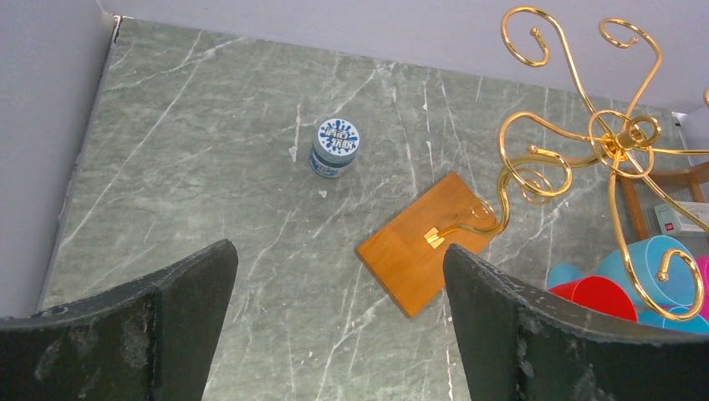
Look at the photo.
Side offset from my fingertips to the gold rack at 614,145? Right: 19.6 centimetres.
to reach the small blue-lidded jar at 335,144 do the jaws go right? (yes/no) No.
Suppose you drive the end effector forward by 5.7 centimetres. Would you still come up short of the gold rack at 614,145? (yes/no) Yes.
How far ahead of the fingertips is the small blue-lidded jar at 335,144, measured along the gripper's pointing direction? About 29.0 centimetres.
